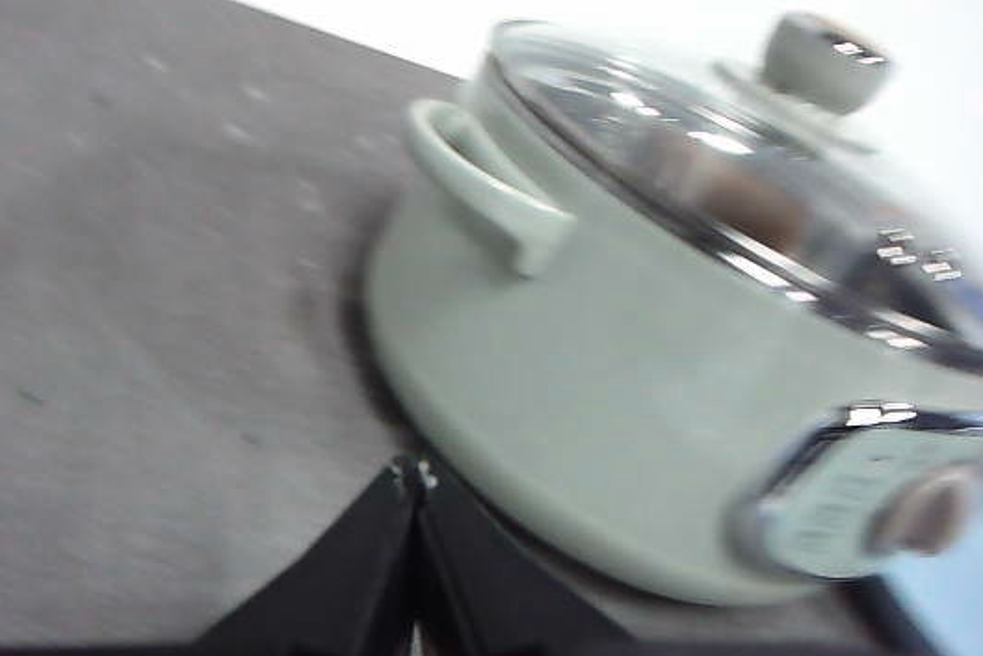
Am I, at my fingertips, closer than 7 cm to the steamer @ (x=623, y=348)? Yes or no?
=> No.
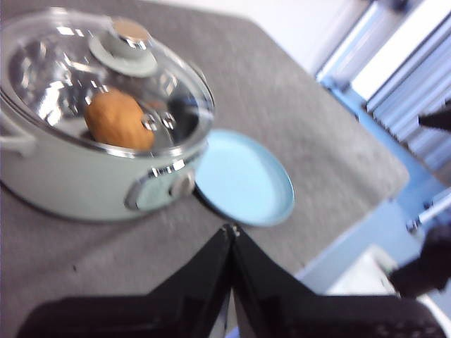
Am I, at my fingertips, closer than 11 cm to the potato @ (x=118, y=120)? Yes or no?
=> No.
